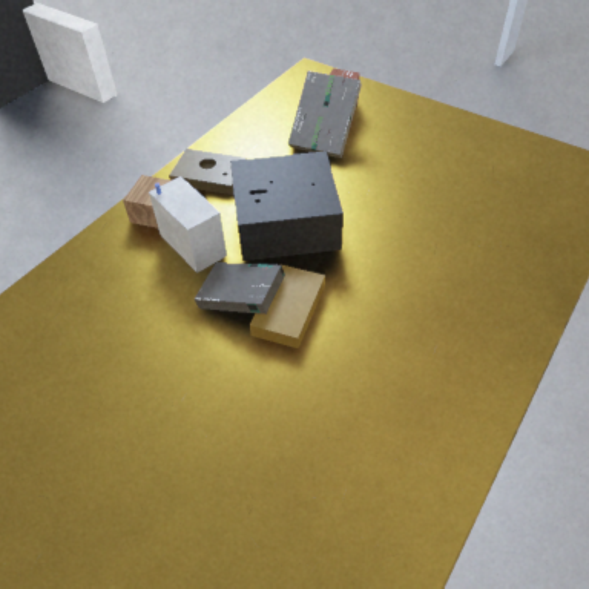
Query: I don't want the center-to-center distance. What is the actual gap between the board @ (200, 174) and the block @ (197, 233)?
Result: approx. 5.7 centimetres
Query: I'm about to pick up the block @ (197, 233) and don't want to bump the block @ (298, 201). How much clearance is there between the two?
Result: approx. 1.6 centimetres
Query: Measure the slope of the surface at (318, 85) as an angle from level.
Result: approx. 37 degrees
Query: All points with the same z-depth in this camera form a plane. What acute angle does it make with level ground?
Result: approx. 40 degrees
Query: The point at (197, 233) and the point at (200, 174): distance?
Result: approx. 16.1 centimetres
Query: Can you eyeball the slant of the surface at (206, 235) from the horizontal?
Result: approx. 90 degrees
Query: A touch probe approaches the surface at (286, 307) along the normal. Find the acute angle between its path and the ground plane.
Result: approx. 90 degrees
